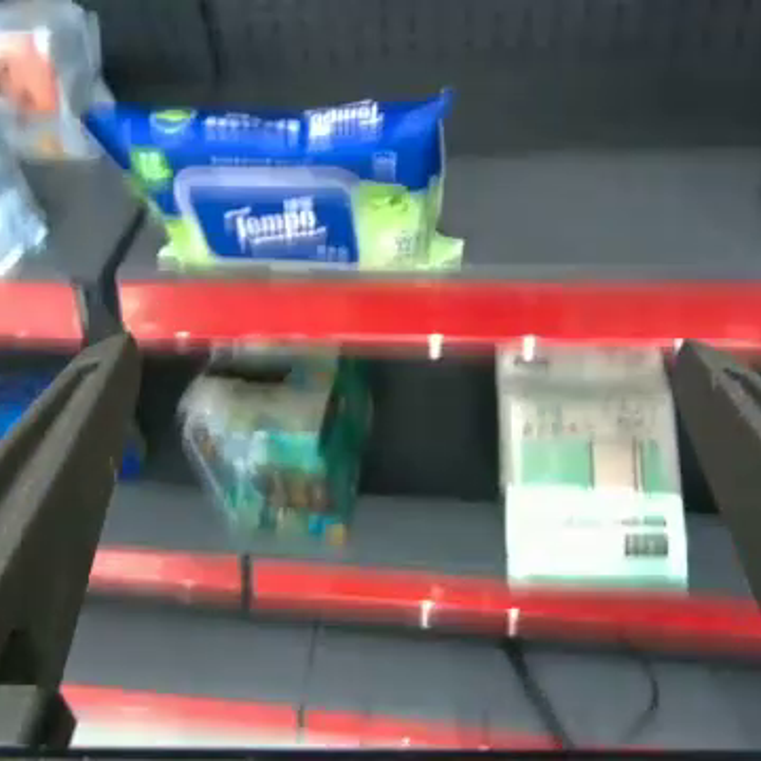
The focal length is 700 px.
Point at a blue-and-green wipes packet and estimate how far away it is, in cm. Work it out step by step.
Pixel: (282, 189)
Endpoints: (135, 193), (443, 179)
Size in pixels = √((443 − 135)² + (193 − 179)²) = 308 px
Actual size ≈ 18.2 cm
Distance from the camera = focal length × actual size / size in pixels = 700 × 18.2 / 308 = 41.4 cm
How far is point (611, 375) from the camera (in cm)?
73.9
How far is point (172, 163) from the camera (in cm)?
38.5
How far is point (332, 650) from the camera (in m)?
1.020
